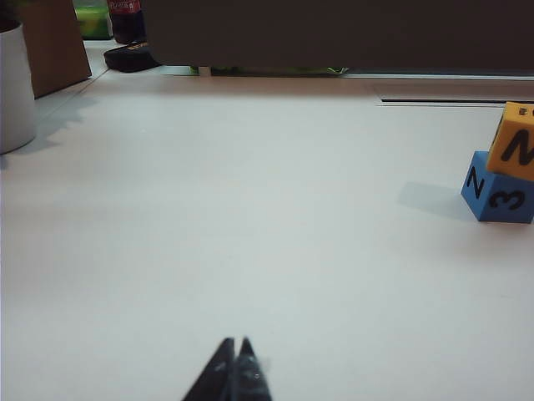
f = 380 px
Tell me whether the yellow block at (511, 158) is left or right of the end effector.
Right
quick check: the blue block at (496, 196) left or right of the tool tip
Right
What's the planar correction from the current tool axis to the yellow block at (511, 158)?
21.3 cm right, then 4.8 cm down
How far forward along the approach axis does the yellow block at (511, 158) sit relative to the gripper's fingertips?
Approximately 24.5 cm
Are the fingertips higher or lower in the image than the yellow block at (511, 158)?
Lower
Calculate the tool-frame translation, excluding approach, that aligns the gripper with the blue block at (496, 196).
21.1 cm right, then 8.6 cm down
